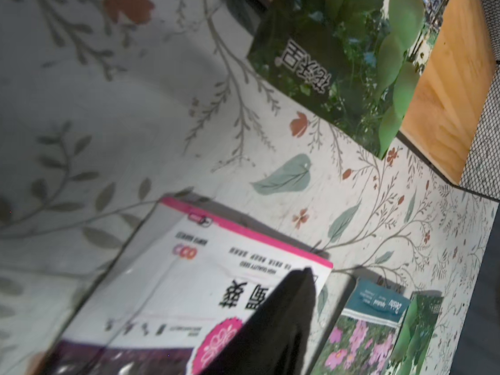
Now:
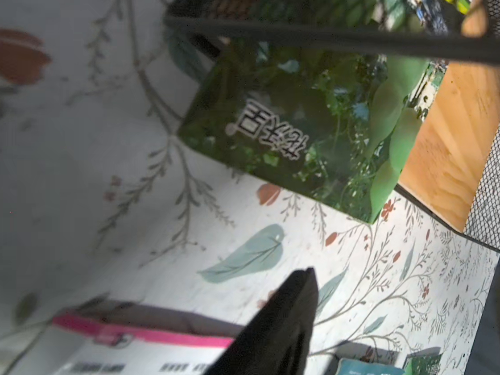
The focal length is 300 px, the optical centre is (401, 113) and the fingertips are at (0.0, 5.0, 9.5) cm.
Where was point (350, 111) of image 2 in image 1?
[361, 58]
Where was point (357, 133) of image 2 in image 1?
[367, 77]
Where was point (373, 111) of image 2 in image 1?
[379, 60]
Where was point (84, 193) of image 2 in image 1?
[176, 108]
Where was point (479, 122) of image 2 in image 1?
[470, 83]
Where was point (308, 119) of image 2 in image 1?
[330, 61]
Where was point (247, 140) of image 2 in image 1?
[289, 72]
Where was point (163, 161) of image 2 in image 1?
[225, 91]
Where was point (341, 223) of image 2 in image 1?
[354, 161]
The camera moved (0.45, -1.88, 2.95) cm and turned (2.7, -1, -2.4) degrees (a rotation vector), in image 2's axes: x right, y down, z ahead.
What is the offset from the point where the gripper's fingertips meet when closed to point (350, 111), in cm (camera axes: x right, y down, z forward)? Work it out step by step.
Same point in image 1: (361, 58)
Lens distortion: small, but non-square pixels can throw off triangulation
Depth ≈ 12.4 cm
Right of the camera = (x - centre x) * depth / focal length = (350 - 401) * 12.4 / 300 = -2.1 cm
Down from the camera = (y - centre y) * depth / focal length = (111 - 113) * 12.4 / 300 = -0.1 cm
Offset = (right, down, depth) - fingertips = (-2.1, -0.1, 12.4) - (0.0, 5.0, 9.5) = (-2.1, -5.1, 2.9) cm
Would the fingertips close on that exact spot? no
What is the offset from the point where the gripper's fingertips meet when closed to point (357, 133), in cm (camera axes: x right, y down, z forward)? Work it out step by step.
Same point in image 1: (367, 77)
Lens distortion: small, but non-square pixels can throw off triangulation
Depth ≈ 13.0 cm
Right of the camera = (x - centre x) * depth / focal length = (357 - 401) * 13.0 / 300 = -1.9 cm
Down from the camera = (y - centre y) * depth / focal length = (133 - 113) * 13.0 / 300 = 0.9 cm
Offset = (right, down, depth) - fingertips = (-1.9, 0.9, 13.0) - (0.0, 5.0, 9.5) = (-1.9, -4.1, 3.5) cm
Would the fingertips close on that exact spot? no
